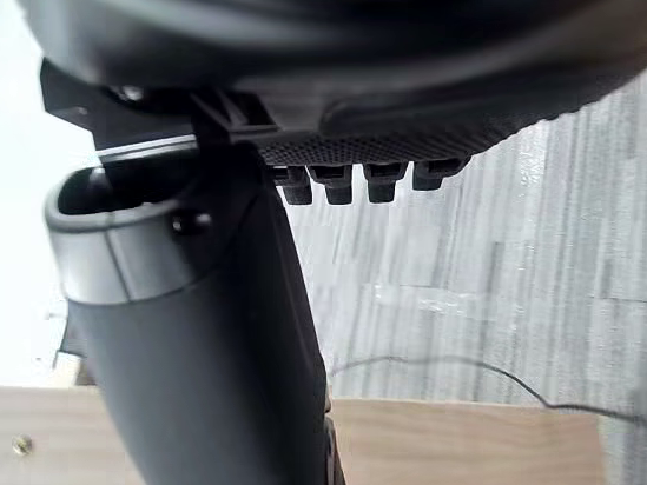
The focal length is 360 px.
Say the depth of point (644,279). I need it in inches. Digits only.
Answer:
21.2
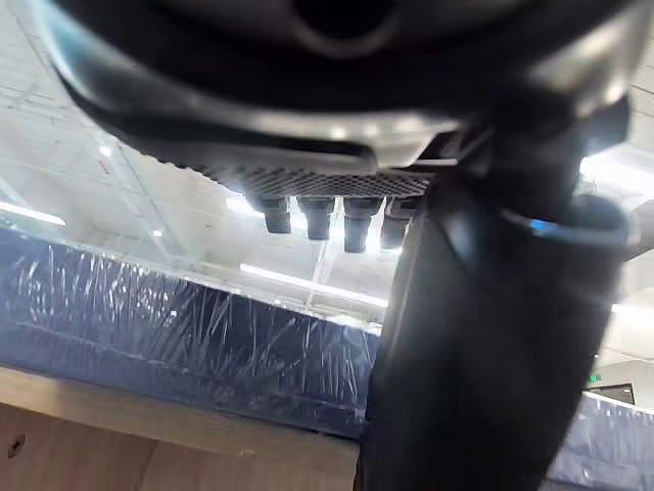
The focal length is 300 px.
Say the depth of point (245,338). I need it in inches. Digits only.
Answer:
3.9
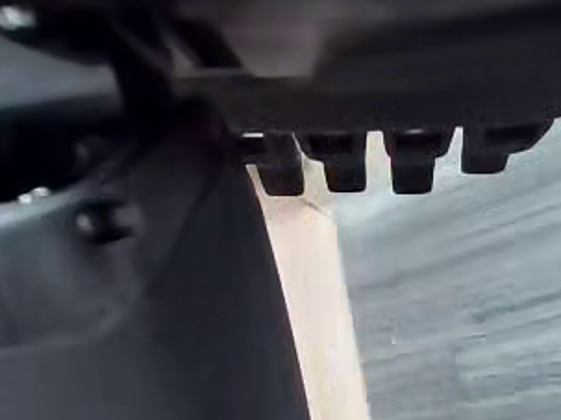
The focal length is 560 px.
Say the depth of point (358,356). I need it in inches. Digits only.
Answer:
25.7
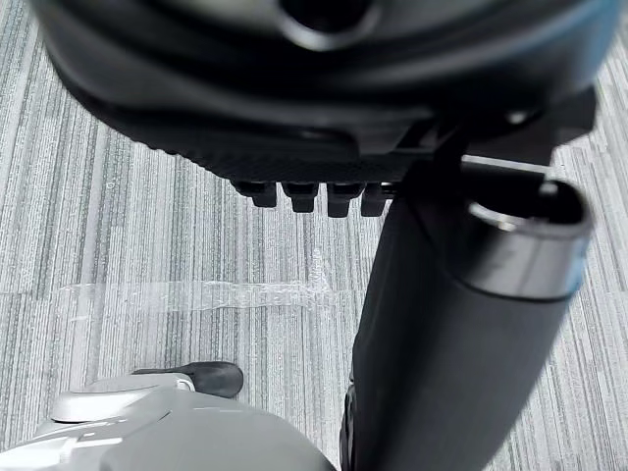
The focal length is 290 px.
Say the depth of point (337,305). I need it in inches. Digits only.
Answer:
25.1
